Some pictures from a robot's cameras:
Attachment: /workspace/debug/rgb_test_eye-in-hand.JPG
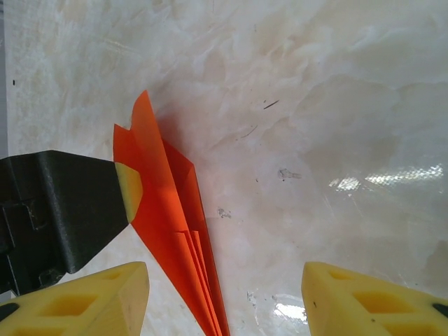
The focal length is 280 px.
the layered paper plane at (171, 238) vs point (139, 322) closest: point (139, 322)
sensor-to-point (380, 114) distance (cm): 12
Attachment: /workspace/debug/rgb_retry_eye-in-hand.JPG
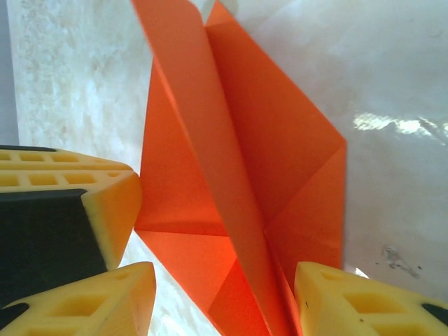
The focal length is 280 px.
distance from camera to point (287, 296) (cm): 12
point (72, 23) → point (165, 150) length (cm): 23
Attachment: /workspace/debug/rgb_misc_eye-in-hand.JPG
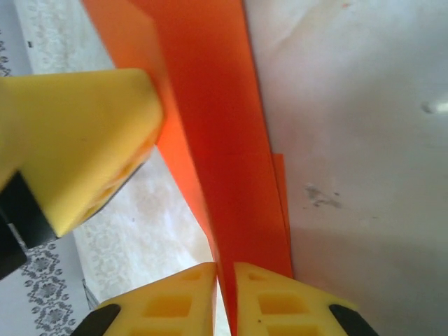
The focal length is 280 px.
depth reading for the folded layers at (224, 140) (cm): 9
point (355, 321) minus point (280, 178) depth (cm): -3
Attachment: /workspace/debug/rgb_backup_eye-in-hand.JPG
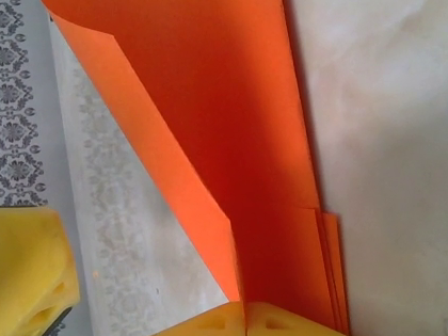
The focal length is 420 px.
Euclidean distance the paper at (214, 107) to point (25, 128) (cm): 61
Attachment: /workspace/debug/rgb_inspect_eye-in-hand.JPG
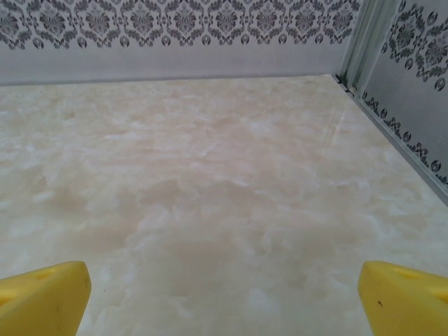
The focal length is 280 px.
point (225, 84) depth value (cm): 42
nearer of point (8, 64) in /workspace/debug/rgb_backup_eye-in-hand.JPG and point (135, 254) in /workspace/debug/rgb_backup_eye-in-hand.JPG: point (135, 254) in /workspace/debug/rgb_backup_eye-in-hand.JPG
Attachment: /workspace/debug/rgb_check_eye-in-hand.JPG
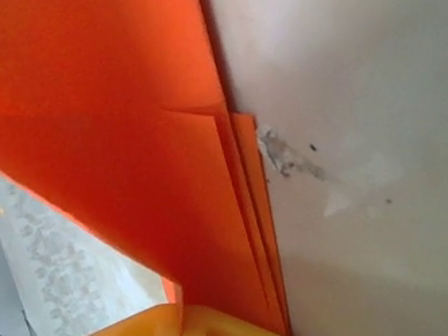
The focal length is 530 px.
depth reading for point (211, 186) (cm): 8
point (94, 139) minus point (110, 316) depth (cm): -12
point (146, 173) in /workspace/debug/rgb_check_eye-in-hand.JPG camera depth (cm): 8
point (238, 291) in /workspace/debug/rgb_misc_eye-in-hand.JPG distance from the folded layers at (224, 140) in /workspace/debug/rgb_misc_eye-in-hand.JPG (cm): 4
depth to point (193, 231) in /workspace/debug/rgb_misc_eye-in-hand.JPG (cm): 14
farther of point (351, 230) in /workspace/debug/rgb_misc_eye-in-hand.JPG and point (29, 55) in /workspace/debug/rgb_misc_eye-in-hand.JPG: point (29, 55) in /workspace/debug/rgb_misc_eye-in-hand.JPG
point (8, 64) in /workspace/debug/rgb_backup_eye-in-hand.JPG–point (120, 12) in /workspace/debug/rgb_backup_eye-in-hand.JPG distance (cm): 60
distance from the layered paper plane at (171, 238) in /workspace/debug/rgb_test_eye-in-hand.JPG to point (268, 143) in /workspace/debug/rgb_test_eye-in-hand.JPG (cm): 9
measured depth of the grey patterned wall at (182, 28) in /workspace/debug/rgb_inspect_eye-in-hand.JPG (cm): 41
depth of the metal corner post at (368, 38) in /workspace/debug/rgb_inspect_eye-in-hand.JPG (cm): 44
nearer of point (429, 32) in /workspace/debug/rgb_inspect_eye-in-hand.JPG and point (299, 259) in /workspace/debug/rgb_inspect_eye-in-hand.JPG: point (299, 259) in /workspace/debug/rgb_inspect_eye-in-hand.JPG
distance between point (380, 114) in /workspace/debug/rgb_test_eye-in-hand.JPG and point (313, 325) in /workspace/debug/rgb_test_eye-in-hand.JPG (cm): 9
